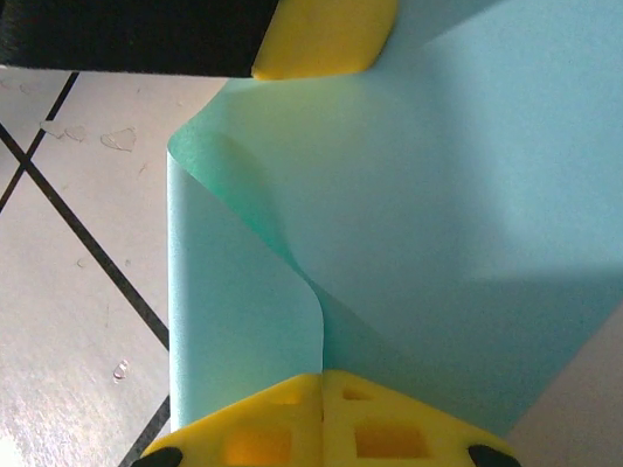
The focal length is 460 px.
**Question:** Where in the image do you see the paper, and how far from the camera (in cm)?
**Answer:** (498, 178), 8.7 centimeters

